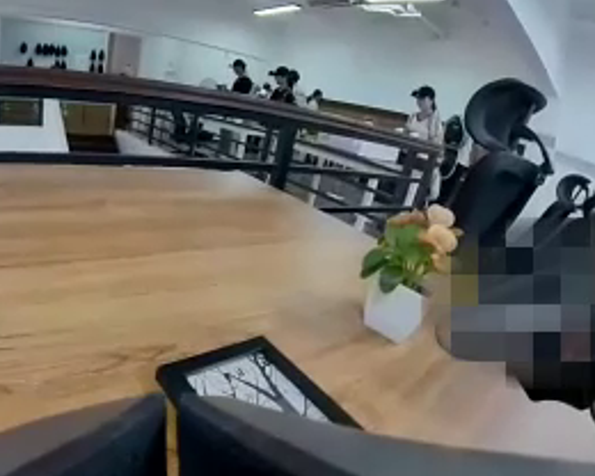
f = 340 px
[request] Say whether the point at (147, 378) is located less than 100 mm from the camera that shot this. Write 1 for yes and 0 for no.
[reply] 0
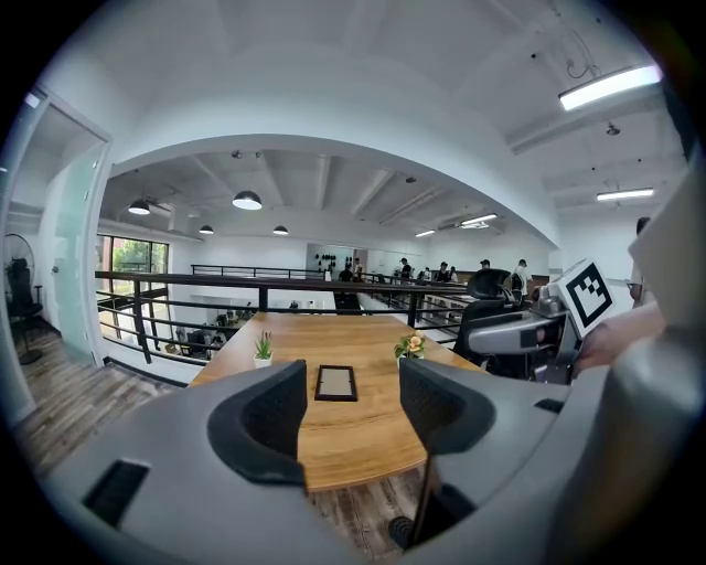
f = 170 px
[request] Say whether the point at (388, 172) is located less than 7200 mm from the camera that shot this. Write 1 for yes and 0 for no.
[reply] 1
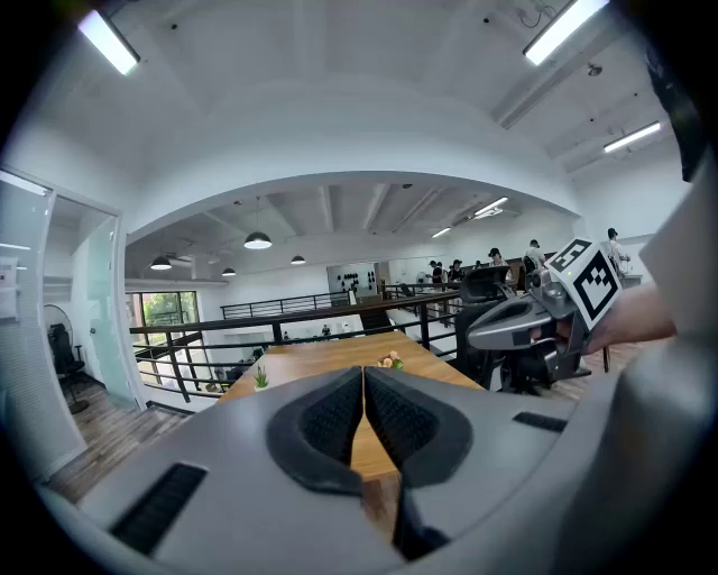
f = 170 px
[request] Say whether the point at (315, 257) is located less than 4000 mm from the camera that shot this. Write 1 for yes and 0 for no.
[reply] 0
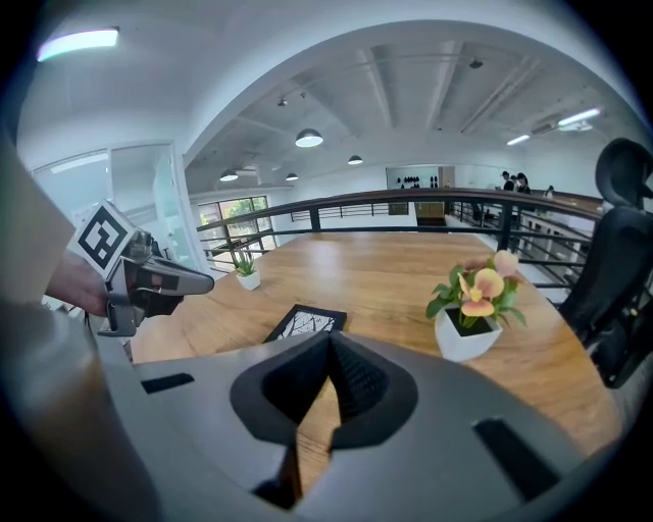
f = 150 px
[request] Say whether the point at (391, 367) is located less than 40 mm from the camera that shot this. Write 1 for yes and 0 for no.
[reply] 0
